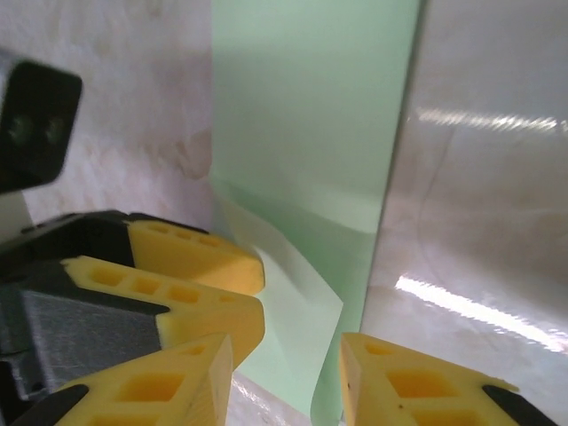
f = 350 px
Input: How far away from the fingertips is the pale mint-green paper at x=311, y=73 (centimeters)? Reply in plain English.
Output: I'd put it at 9.5 cm.
